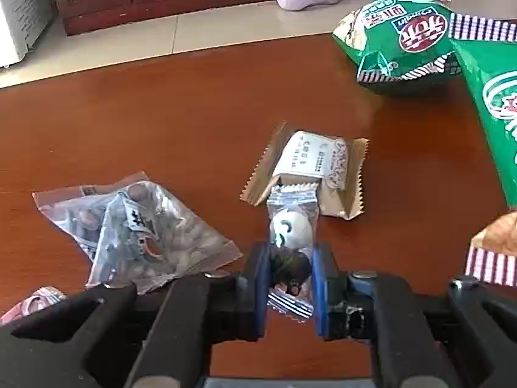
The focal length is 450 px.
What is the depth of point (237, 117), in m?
0.336
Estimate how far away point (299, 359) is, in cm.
18.4
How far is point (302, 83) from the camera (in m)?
0.367
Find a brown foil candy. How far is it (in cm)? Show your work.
Pixel: (297, 156)
Endpoints: (258, 162), (361, 178)
Span in the image = √((361 − 258)² + (178 − 162)²) = 104 px
Actual span ≈ 5.9 cm
Distance = focal length × actual span / span in the image = 450 × 5.9 / 104 = 25.5 cm
